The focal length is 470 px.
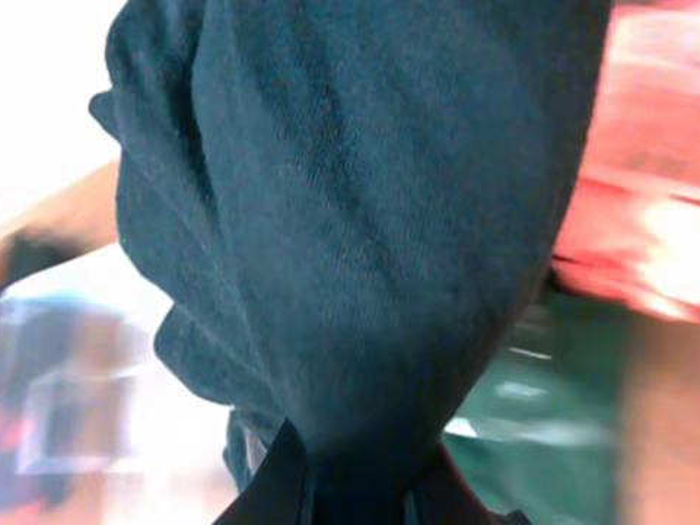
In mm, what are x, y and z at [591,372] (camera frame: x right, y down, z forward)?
(149, 68, 287)

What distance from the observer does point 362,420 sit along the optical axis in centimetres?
7.6

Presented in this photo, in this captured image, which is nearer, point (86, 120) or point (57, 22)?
point (57, 22)

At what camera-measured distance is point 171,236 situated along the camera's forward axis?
138mm

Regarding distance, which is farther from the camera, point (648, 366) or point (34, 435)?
point (34, 435)

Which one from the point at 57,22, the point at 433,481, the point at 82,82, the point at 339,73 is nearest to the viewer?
the point at 433,481

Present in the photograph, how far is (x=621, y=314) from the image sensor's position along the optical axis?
29.3cm

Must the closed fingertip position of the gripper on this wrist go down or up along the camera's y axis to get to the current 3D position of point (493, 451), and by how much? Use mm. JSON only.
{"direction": "down", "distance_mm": 86}

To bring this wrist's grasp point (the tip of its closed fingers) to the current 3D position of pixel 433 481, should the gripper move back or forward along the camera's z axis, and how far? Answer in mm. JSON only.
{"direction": "back", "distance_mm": 25}

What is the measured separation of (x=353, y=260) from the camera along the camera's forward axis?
8.0 centimetres

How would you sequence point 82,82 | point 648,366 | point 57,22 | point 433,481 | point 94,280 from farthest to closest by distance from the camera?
point 82,82, point 57,22, point 94,280, point 648,366, point 433,481

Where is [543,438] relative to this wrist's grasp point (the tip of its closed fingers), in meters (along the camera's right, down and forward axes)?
(0.117, 0.074, 0.194)

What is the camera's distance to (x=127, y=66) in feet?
0.453

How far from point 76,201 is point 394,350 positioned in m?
0.802

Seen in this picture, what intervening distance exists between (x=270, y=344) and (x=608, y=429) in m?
0.273

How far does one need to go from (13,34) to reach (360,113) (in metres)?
0.624

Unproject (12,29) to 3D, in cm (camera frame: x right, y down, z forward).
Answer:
(-37.4, -25.8, 52.7)

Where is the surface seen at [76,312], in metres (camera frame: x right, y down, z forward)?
(-0.308, 0.057, 0.536)

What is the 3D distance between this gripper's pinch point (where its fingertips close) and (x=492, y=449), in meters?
0.239

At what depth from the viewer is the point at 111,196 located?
69.2 centimetres

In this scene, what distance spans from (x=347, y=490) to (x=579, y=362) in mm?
259

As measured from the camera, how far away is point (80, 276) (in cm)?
45.5

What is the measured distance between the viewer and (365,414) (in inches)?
2.99

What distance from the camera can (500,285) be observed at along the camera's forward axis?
0.266ft

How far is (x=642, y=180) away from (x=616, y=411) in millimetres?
143

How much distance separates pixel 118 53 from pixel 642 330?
0.318m
